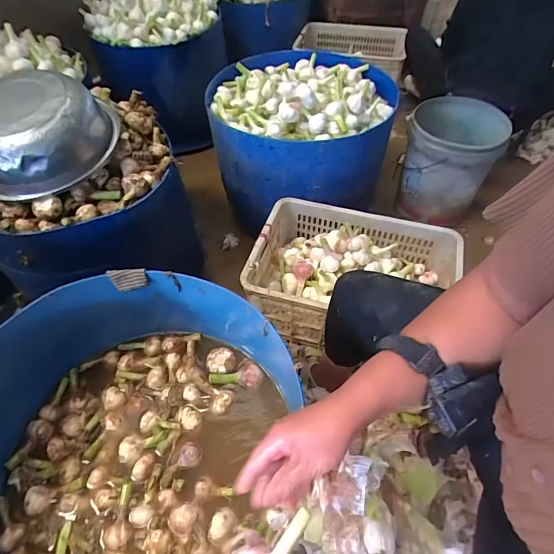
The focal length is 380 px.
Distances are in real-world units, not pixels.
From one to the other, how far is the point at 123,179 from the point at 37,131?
19.6 cm

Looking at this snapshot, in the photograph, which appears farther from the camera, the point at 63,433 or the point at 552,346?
the point at 63,433

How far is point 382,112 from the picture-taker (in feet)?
3.923

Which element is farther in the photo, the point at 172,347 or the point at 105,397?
the point at 172,347

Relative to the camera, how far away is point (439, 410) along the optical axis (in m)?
0.329

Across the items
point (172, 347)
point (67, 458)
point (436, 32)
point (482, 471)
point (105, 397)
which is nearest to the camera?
point (482, 471)

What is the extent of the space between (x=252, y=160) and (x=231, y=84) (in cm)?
37.6

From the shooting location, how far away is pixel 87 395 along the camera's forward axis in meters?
0.843

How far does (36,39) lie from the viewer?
4.473ft

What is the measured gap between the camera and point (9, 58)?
1265mm

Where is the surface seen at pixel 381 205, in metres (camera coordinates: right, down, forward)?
(0.457, -0.314, 1.657)

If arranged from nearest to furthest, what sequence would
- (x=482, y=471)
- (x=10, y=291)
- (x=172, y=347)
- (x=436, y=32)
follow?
(x=482, y=471) → (x=172, y=347) → (x=10, y=291) → (x=436, y=32)

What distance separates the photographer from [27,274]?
0.990 meters

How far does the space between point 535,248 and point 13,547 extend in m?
0.917

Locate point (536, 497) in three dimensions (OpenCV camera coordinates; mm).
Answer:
(190, 162, 277)

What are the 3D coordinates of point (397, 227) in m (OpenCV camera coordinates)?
(0.347, -0.142, 1.086)

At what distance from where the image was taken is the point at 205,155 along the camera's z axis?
5.802 ft

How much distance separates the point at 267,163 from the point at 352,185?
0.309 meters

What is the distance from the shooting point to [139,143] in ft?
3.288

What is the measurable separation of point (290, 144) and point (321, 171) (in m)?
0.127

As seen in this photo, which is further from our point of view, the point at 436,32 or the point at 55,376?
the point at 436,32

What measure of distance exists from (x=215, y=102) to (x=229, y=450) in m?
1.060

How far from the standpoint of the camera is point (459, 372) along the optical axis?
349 millimetres
